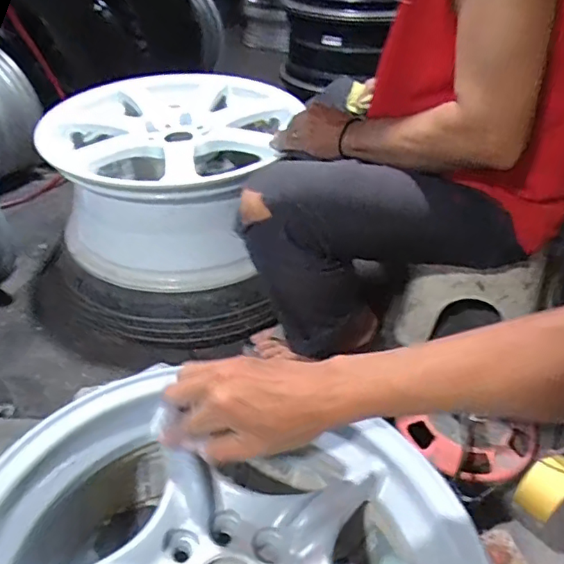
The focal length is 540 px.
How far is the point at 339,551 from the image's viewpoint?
57.7 centimetres

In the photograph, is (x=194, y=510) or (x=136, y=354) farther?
(x=136, y=354)

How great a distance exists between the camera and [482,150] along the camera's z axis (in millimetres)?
644

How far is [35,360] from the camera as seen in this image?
3.293ft

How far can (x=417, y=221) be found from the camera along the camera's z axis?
27.94 inches

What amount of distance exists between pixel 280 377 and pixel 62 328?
783 mm

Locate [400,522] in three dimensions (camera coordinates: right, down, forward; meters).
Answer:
(0.107, 0.218, 0.491)

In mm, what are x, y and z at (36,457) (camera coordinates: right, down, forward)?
(-204, 145, 450)

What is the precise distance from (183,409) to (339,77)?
110.9 cm

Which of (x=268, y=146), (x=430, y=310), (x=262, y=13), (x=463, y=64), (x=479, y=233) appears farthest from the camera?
(x=262, y=13)

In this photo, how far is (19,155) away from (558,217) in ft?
4.01

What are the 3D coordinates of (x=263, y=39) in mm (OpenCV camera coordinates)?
(-68, -895, 1999)

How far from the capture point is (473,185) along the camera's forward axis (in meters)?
0.74

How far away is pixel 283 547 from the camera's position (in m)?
0.45

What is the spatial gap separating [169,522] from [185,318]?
55.0 centimetres

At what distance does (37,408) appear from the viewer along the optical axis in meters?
0.92

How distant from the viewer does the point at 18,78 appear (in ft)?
4.26

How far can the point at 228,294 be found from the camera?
3.115ft

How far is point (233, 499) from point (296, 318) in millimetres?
387

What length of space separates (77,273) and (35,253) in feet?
0.88

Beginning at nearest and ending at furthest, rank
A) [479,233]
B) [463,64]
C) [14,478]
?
[14,478], [463,64], [479,233]

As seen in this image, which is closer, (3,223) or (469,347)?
(469,347)
